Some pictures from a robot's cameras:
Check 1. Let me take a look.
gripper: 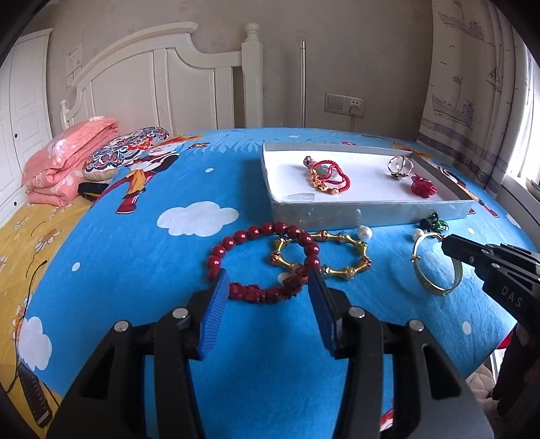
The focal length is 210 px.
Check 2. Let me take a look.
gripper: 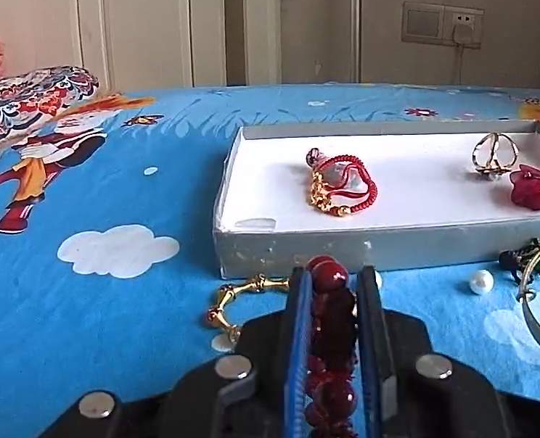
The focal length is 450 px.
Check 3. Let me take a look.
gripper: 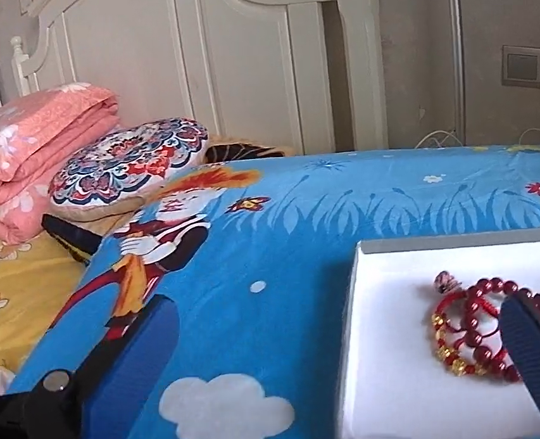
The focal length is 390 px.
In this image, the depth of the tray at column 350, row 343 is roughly 22cm.
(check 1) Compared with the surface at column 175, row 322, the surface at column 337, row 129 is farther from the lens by 75cm.
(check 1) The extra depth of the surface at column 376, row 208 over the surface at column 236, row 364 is 8cm.
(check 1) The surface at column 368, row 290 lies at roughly 14cm from the camera.
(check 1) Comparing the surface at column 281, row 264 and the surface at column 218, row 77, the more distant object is the surface at column 218, row 77.
